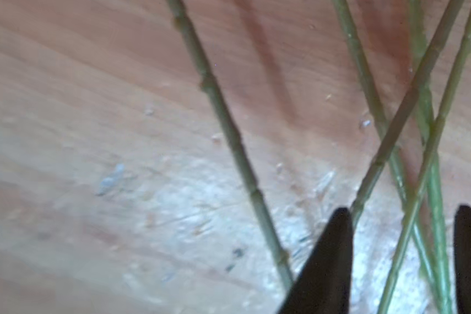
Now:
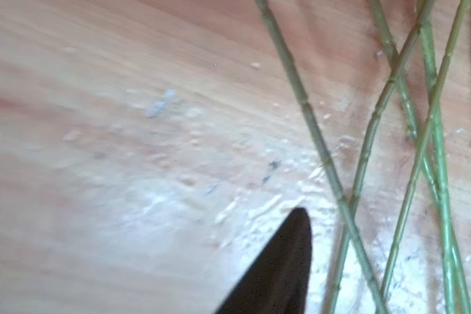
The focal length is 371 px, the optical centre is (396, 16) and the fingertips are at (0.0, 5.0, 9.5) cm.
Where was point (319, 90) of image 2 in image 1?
[291, 167]
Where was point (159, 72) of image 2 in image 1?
[107, 144]
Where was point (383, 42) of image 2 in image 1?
[370, 110]
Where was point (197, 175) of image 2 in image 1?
[151, 261]
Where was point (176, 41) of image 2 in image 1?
[125, 109]
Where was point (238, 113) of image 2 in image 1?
[197, 191]
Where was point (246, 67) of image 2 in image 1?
[205, 139]
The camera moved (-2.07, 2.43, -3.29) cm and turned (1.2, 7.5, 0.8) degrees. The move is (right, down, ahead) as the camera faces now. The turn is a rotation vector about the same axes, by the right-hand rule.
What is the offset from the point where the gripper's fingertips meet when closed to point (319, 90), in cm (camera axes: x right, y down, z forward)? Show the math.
In image 1: (291, 167)
Lens distortion: small
Corrected for the turn = (291, 167) rotated by (-1.2, -7.5, -0.8) degrees = (237, 185)
Disparity in y = 185 - 90 = 95 px
Pixels from centre = 185 - 16 = 169 px
Depth = (focal length * move down - pixels from centre * move ahead) / disparity = (371 * 2.43 - 169 * (-3.29)) / 95 = (901.53 - (-556.01)) / 95 = 1457.54 / 95 = 15.3 cm
Right of the camera ≈ -3.2 cm
Down from the camera ≈ 2.9 cm
From the fingertips = (right, down, depth) - fingertips = (-3.2, 2.9, 15.3) - (0.0, 5.0, 9.5) = (-3.2, -2.1, 5.8) cm
Would the fingertips close on that exact spot? no
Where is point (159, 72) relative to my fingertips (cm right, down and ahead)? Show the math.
In image 1: (107, 144)
Lens distortion: small
Corrected for the turn = (107, 144) rotated by (-1.2, -7.5, -0.8) degrees = (19, 174)
Disparity in x = 19 - 159 = -140 px
Pixels from centre = 19 - 396 = -377 px
Depth = (focal length * move right - pixels from centre * move ahead) / disparity = (371 * (-2.07) - (-377) * (-3.29)) / (-140) = (-767.97 - 1240.33) / (-140) = -2008.3 / (-140) = 14.3 cm
Right of the camera = (x - centre x) * depth / focal length = (159 - 396) * 14.3 / 371 = -9.1 cm
Down from the camera = (y - centre y) * depth / focal length = (72 - 16) * 14.3 / 371 = 2.2 cm
From the fingertips = (right, down, depth) - fingertips = (-9.1, 2.2, 14.3) - (0.0, 5.0, 9.5) = (-9.1, -2.8, 4.8) cm
Would the fingertips close on that exact spot? no
